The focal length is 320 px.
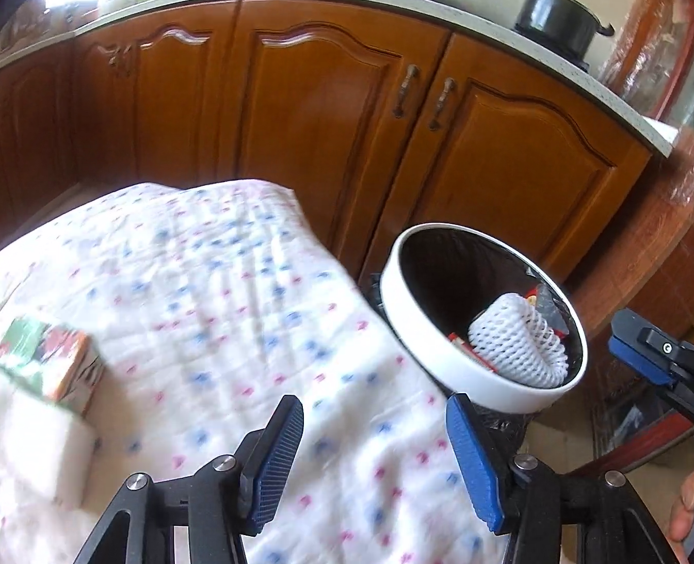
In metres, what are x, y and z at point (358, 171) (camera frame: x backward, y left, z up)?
(-0.637, -0.022, 0.232)

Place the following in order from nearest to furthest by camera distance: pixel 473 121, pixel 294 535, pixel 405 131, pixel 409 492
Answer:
pixel 294 535, pixel 409 492, pixel 473 121, pixel 405 131

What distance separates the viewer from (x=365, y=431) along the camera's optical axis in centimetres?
14.8

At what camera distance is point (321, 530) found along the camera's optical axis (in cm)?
11.0

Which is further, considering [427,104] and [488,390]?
[427,104]

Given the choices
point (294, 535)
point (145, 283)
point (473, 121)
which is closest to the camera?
point (294, 535)

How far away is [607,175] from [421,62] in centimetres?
39.8

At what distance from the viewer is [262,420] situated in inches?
5.67

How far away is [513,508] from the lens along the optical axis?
52 mm

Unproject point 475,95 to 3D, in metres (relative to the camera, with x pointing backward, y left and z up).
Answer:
(-0.460, -0.215, 0.337)

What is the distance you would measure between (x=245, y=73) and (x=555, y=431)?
1196mm

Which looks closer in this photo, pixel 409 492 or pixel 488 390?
pixel 409 492

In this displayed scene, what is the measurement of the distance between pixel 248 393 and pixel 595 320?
72.9 cm

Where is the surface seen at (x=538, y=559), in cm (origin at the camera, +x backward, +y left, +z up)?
(-3.3, -3.5, -5.0)

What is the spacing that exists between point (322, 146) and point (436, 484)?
64.1 centimetres

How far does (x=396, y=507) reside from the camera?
12.2 cm

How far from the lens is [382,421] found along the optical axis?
0.153 metres

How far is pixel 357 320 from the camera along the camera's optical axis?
19.5cm

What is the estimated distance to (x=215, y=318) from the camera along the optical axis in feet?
0.600

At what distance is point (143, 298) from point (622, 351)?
1.032ft

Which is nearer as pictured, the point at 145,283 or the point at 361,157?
the point at 145,283

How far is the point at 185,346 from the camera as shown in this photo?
164 mm

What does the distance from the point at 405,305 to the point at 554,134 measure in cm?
50.0
